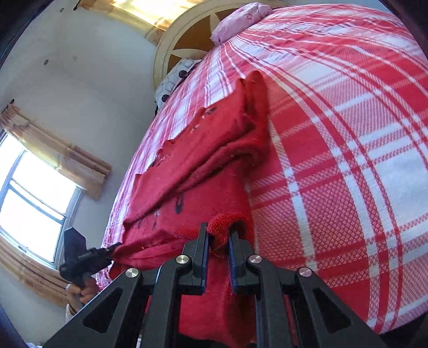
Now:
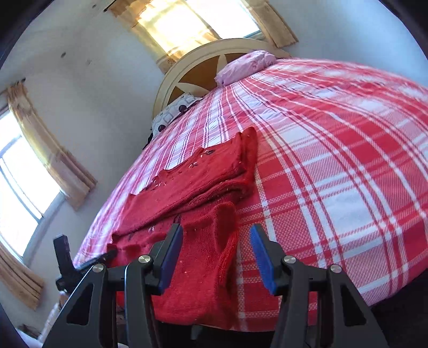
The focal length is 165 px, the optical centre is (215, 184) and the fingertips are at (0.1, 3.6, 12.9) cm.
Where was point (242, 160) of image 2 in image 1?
[248, 112]
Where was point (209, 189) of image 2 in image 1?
[210, 157]
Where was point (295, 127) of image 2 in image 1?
[312, 64]
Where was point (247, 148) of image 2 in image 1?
[253, 97]
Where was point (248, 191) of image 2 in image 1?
[262, 155]
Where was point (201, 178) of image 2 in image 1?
[200, 144]
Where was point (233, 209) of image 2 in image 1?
[243, 184]
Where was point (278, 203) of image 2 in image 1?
[310, 171]
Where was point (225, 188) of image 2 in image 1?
[229, 154]
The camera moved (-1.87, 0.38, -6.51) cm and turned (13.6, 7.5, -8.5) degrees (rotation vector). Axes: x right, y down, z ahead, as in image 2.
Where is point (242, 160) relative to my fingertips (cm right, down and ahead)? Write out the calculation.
Same point in image 1: (248, 112)
Lens distortion: too large to triangulate
Depth by eye ~ 22.9 cm
Right of the camera = (x - centre x) * depth / focal length = (242 - 215) * 22.9 / 165 = 3.7 cm
Down from the camera = (y - centre y) * depth / focal length = (160 - 184) * 22.9 / 165 = -3.3 cm
From the fingertips = (right, down, depth) - fingertips = (3.7, -3.3, 22.9) - (0.1, 3.6, 12.9) = (3.6, -6.9, 10.0) cm
Between the fingers? no
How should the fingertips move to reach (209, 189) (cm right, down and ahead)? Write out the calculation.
Same point in image 1: (210, 157)
Lens distortion: small
Without the rotation = (210, 157) rotated by (-13.6, -7.5, 8.5) degrees = (189, 194)
Disparity in x = 189 - 209 = -20 px
Pixels from centre = 189 - 215 = -26 px
Depth = (focal length * move right - pixels from centre * move ahead) / disparity = (165 * (-1.87) - (-26) * (-6.51)) / (-20) = (-308.55 - 169.26) / (-20) = -477.81 / (-20) = 23.9 cm
Right of the camera = (x - centre x) * depth / focal length = (209 - 215) * 23.9 / 165 = -0.9 cm
Down from the camera = (y - centre y) * depth / focal length = (189 - 184) * 23.9 / 165 = 0.7 cm
From the fingertips = (right, down, depth) - fingertips = (-0.9, 0.7, 23.9) - (0.1, 3.6, 12.9) = (-1.0, -2.9, 11.0) cm
Between the fingers? no
